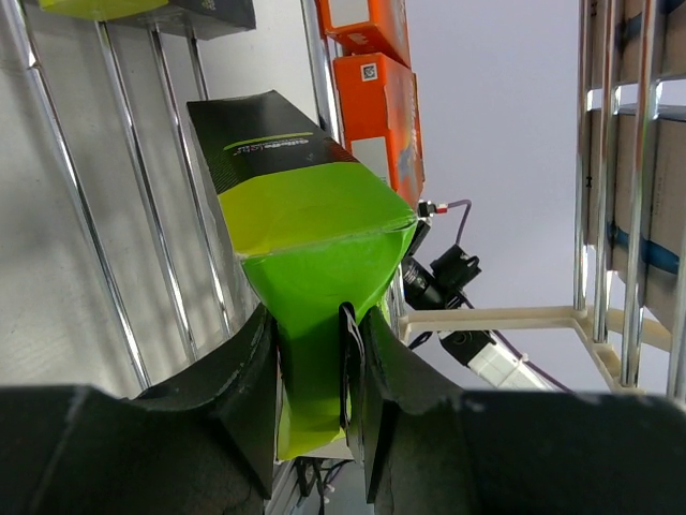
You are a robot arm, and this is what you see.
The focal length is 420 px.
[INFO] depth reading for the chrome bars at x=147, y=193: 13.3 in
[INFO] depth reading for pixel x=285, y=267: 4.3 in
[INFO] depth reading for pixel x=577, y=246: 14.3 in
